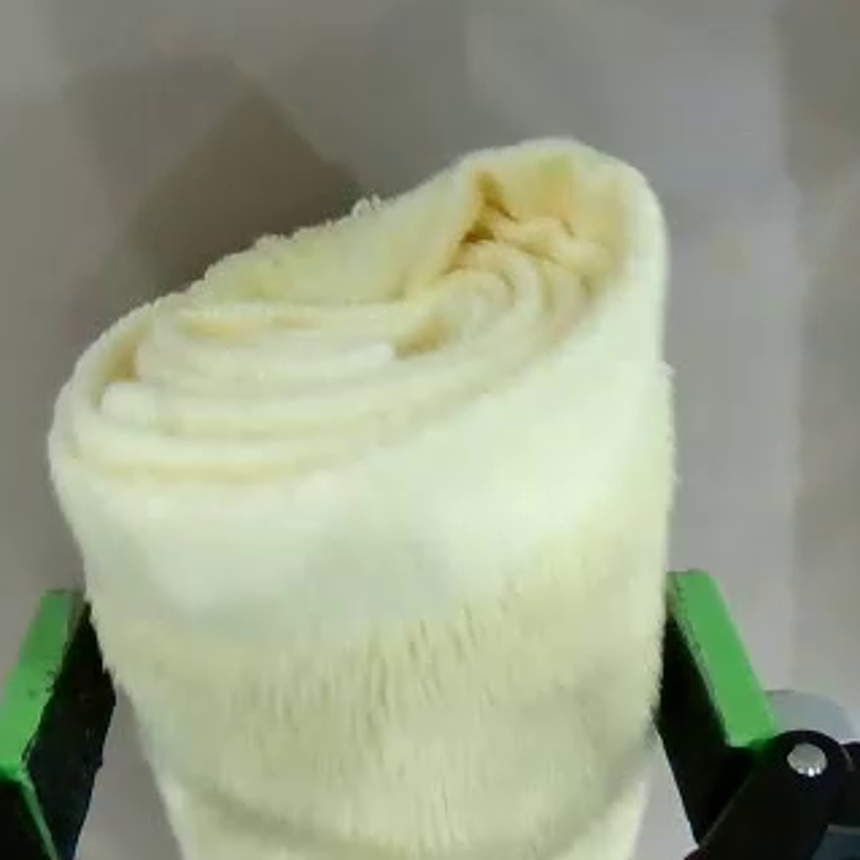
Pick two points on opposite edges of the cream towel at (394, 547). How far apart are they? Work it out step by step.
Real size ~ 6.7 cm
Edges: (82, 547), (664, 547)
Size in pixels = 664 - 82 = 582 px
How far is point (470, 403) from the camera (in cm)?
9.3
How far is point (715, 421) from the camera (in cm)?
19.5
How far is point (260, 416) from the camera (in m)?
0.097
